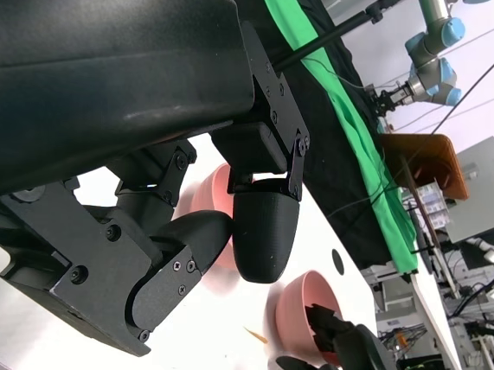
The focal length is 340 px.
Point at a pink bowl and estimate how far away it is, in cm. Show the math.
Location: (312, 287)
Edge pixels: (306, 360), (309, 271)
Size in the image = sqrt((309 - 306)**2 + (360 - 271)**2) = 89 px
Physical size ~ 11.4 cm
Depth = focal length * physical size / size in the image = 340 * 11.4 / 89 = 43.6 cm
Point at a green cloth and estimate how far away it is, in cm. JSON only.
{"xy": [291, 21], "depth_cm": 81.9}
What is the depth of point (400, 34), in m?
1.799
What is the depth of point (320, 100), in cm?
88.0
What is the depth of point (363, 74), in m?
1.943
